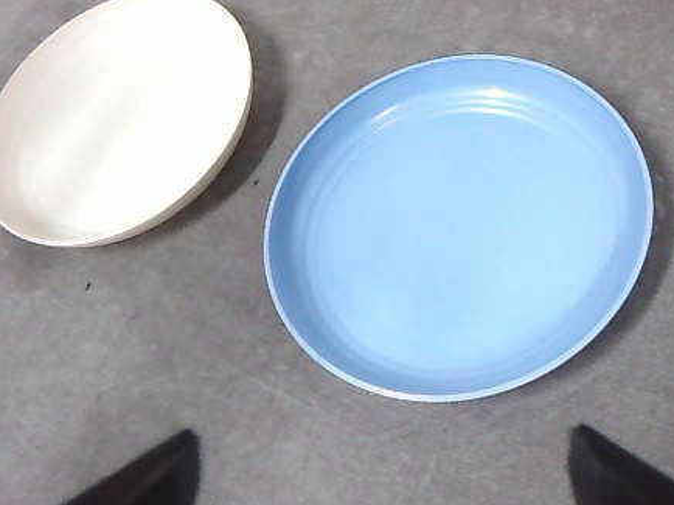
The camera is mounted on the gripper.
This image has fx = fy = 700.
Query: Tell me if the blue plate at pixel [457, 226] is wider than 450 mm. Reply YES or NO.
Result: NO
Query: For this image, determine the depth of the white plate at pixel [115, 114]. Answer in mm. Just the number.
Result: 482
